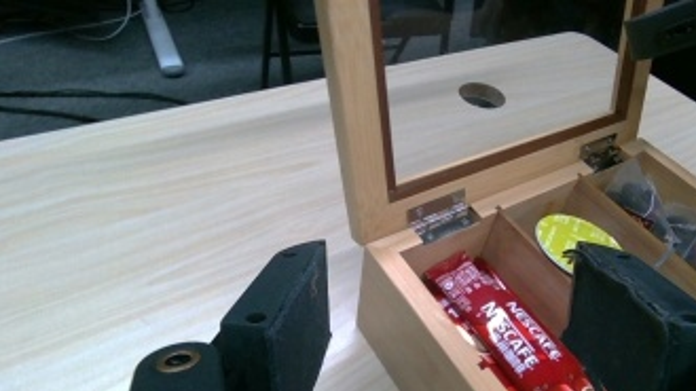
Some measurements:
**Question:** For my lab report, what is the width of the silver hinge at (445, 216)?
**Answer:** About 18 mm across.

